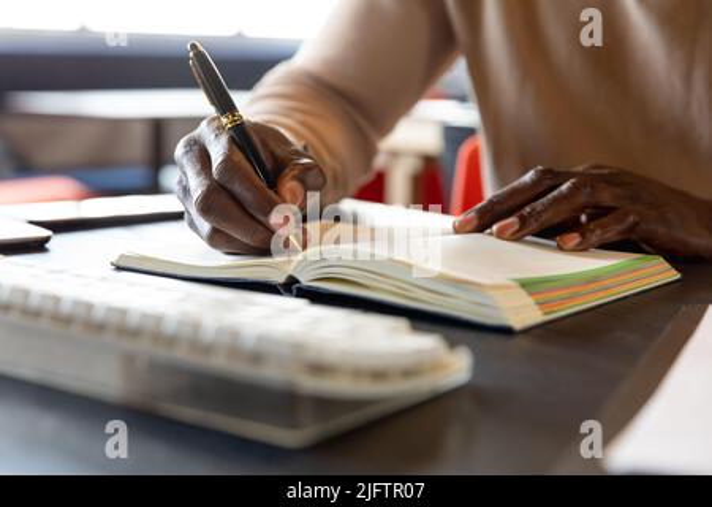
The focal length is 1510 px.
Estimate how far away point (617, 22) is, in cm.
105.2
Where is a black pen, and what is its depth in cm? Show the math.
Pixel: (228, 114)
Opposite edges: (190, 43), (299, 249)
Span in the image = sqrt((299 - 190)**2 + (249 - 43)**2) = 233 px
True span ~ 12.8 cm
Depth = focal length * true span / span in the image = 1510 * 12.8 / 233 = 83.0 cm
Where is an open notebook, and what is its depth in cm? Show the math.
Pixel: (423, 266)
Opposite edges: (119, 257), (670, 281)
Span in the image = sqrt((670 - 119)**2 + (281 - 257)**2) = 552 px
True span ~ 25.7 cm
Depth = focal length * true span / span in the image = 1510 * 25.7 / 552 = 70.3 cm
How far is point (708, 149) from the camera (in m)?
1.026
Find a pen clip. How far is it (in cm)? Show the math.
Pixel: (203, 84)
Opposite edges: (190, 57), (219, 113)
Span in the image = sqrt((219 - 190)**2 + (113 - 57)**2) = 63 px
True span ~ 3.5 cm
Depth = focal length * true span / span in the image = 1510 * 3.5 / 63 = 83.9 cm
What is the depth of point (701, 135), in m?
1.025
